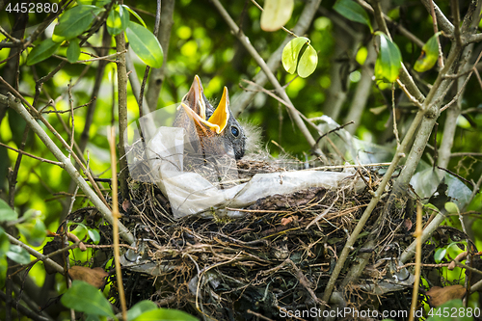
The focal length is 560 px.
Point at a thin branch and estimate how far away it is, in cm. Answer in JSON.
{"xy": [121, 115], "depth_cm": 31.0}
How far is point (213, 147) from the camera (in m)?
0.422
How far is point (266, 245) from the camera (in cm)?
31.9
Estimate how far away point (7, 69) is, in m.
0.443
